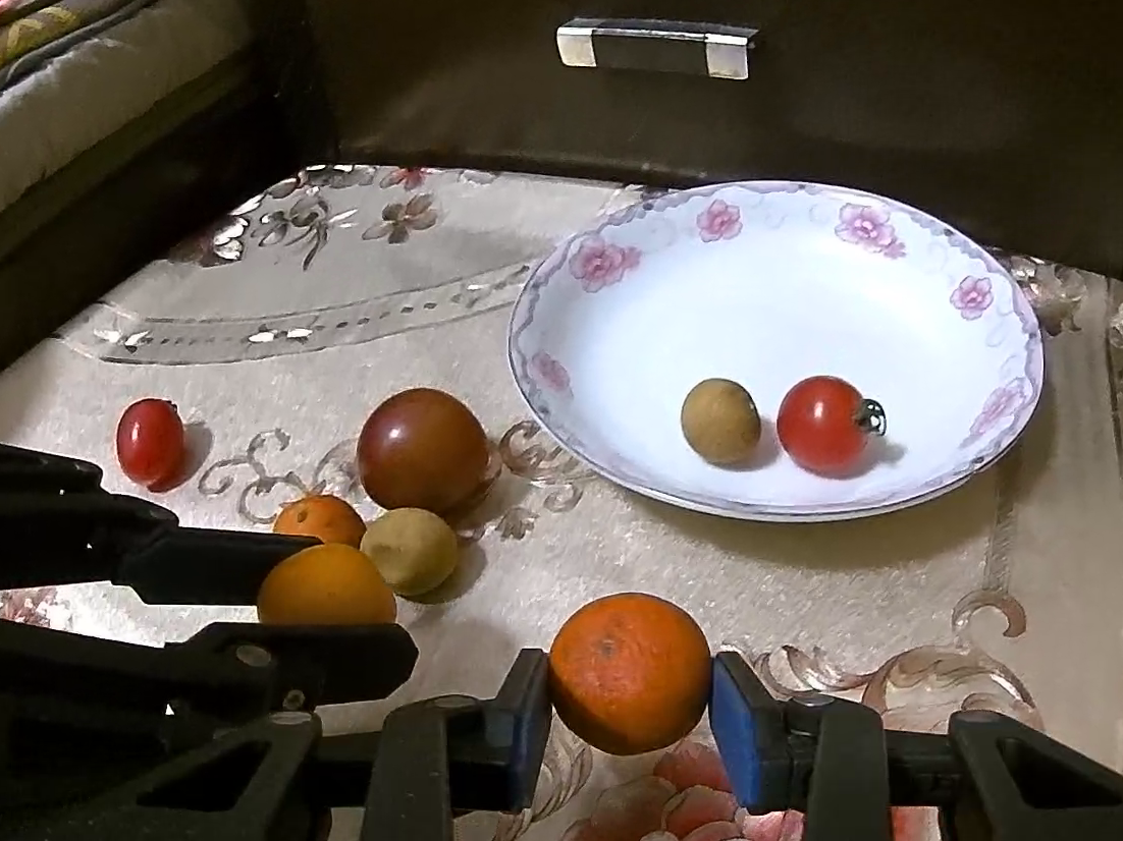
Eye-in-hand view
- Sorting items by how far they are from the camera, closest first, does the mandarin located at column 630, row 670 come after the tan longan located at column 719, row 421?
a) no
b) yes
- a
- Suppose a robot labels objects in order along a horizontal pass, and the red cherry tomato located at column 152, row 443 gets a later label than the mandarin located at column 630, row 670. Did it start at the right or left?
a) right
b) left
- a
- Tapping the mandarin located at column 630, row 670 on its left side as the camera sees it: will that move the mandarin located at column 630, row 670 away from the red cherry tomato located at column 152, row 443?
a) yes
b) no
- a
- If this photo were flipped upside down, would the tan longan located at column 719, row 421 appear above the mandarin located at column 630, row 670?
a) yes
b) no
- b
- Were the tan longan located at column 719, row 421 swapped with the orange located at column 322, row 589, would the tan longan located at column 719, row 421 move toward the left side of the frame?
a) yes
b) no
- a
- If someone wrongly assumed the mandarin located at column 630, row 670 and the red cherry tomato located at column 152, row 443 were equally far from the camera, would they overestimate or underestimate how big the mandarin located at column 630, row 670 is compared with the red cherry tomato located at column 152, row 443?
a) overestimate
b) underestimate
- a
